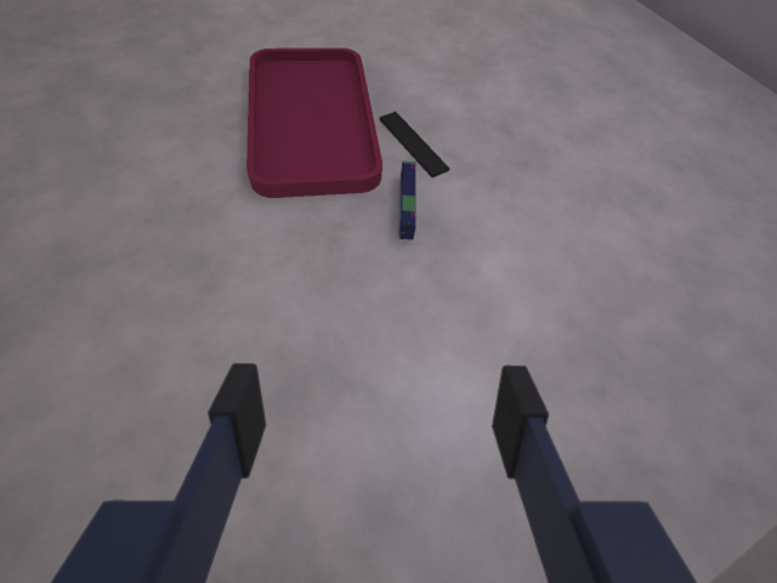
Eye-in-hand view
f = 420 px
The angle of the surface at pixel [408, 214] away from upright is 90°.
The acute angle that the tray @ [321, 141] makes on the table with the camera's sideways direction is 81°.
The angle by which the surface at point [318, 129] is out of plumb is 90°.
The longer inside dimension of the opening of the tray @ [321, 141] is 20.2 cm.
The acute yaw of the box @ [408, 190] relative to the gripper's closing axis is 88°.
